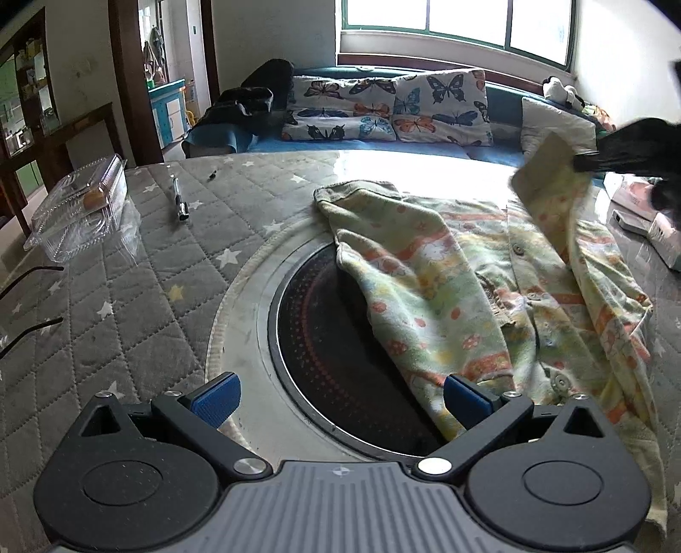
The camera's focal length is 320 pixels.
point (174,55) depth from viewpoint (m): 2.64
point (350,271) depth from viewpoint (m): 0.24
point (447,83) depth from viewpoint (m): 1.41
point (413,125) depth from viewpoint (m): 1.51
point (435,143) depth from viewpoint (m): 1.50
